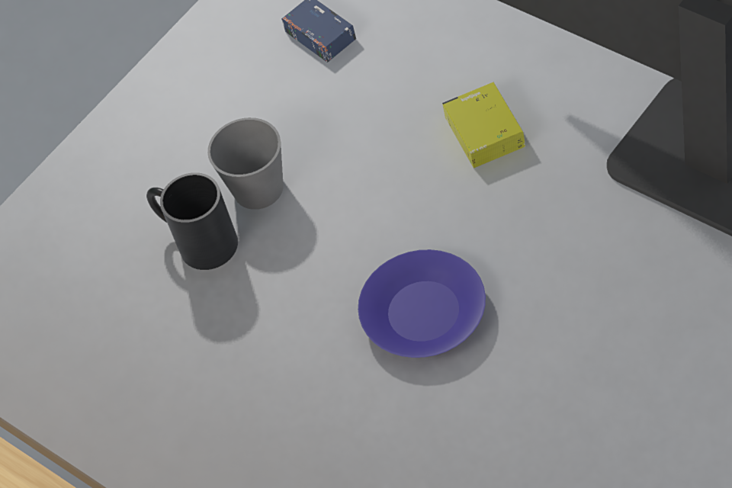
### What's the camera's distance to the plate located at (422, 303)?
2.15 m.

### How far does the mug located at (197, 219) lie from the point of view of this shot?
2.15 m.

### What depth would a depth sensor at the camera report for the box located at (483, 124)?
2.25 m.

### what is distance of the cup located at (248, 161) to the camera
2.29 m.

